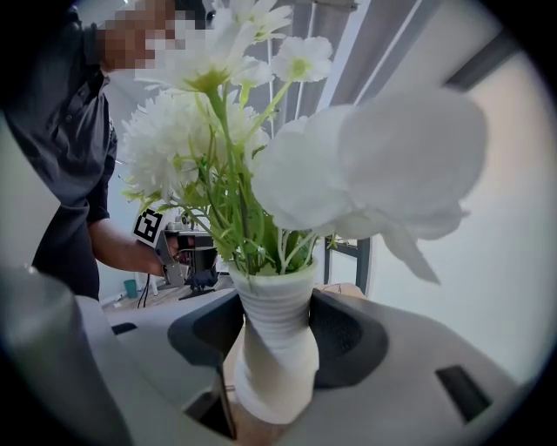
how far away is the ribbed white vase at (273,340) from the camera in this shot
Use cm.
About 7.4 centimetres.
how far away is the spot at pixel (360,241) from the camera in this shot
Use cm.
About 107.6 centimetres.
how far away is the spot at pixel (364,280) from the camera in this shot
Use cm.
About 100.9 centimetres.
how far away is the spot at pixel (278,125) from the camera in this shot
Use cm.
About 93.5 centimetres.
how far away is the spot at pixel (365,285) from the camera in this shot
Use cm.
About 100.3 centimetres.
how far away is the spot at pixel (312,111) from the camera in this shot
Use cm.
About 75.4 centimetres.
